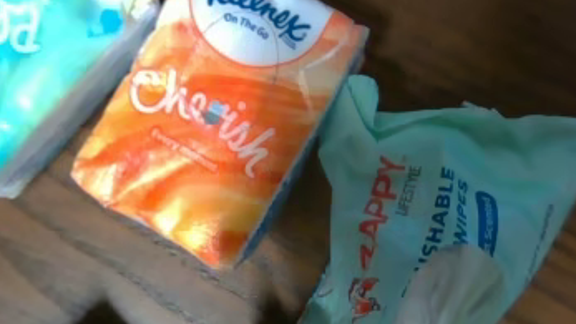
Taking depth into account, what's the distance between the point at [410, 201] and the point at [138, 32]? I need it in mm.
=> 84 mm
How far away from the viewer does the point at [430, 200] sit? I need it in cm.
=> 13.3 cm
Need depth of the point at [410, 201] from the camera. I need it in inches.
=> 5.3 in
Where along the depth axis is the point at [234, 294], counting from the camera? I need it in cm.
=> 16.8 cm
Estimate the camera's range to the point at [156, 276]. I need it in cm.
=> 16.9 cm
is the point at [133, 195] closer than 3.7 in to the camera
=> Nope
